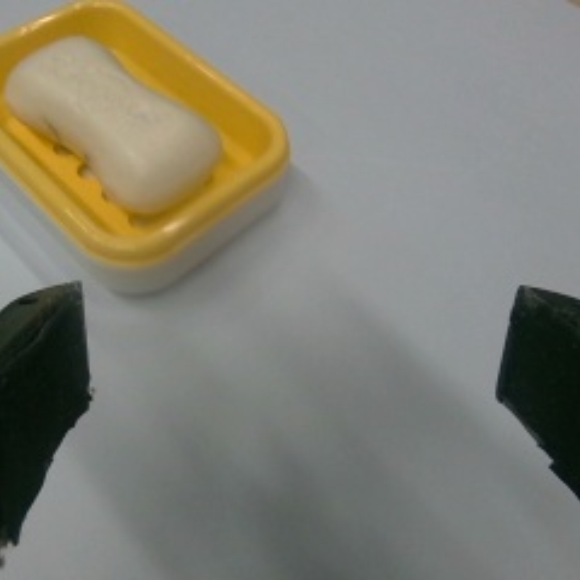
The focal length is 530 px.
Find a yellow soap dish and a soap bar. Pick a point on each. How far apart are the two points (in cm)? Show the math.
Yellow soap dish: at (136, 250), depth ≈ 17.4 cm
Soap bar: at (146, 143), depth ≈ 19.1 cm
Offset in the image plane ≈ 4.0 cm
Depth offset = 19.1 - 17.4 = 1.7 cm
Total distance = √(offset in the image plane² + depth offset²) = √(4.0² + 1.7²) = 4.3 cm
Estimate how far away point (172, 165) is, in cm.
19.1
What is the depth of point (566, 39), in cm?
31.2
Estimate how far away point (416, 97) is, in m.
0.28
